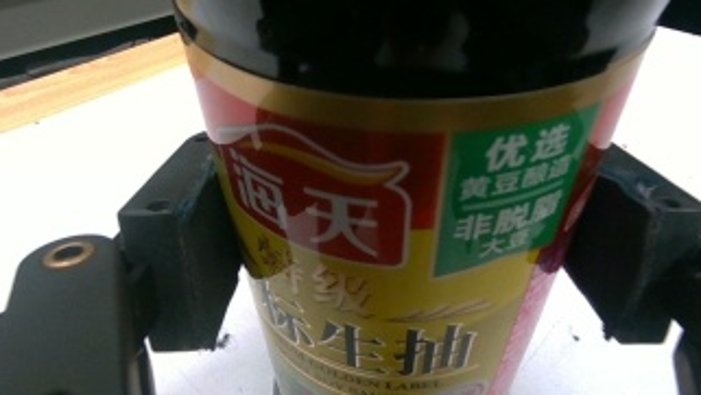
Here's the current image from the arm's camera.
Seen from the camera, point (649, 304) lies at a depth of 0.080m.
Seen from the camera, point (575, 149) lies at a depth of 0.060m.
Seen from the camera, point (31, 241) lies at a depth of 0.229m.
Seen from the camera, point (330, 348) lies at a depth of 0.084m.
Seen from the camera, point (457, 321) lies at a depth of 0.077m.
Seen from the camera, point (405, 348) lies at a depth of 0.081m.
Seen from the camera, point (431, 354) lies at a depth of 0.082m.
